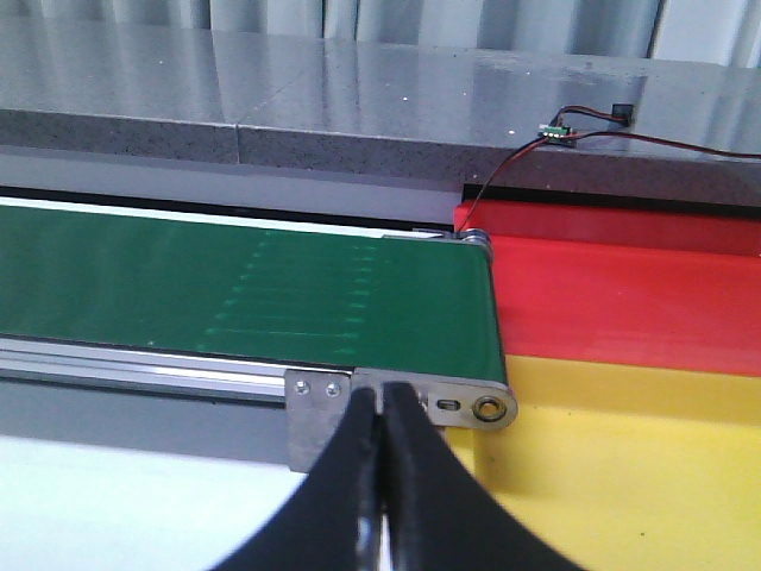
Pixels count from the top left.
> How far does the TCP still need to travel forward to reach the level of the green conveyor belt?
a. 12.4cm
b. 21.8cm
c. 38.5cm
b
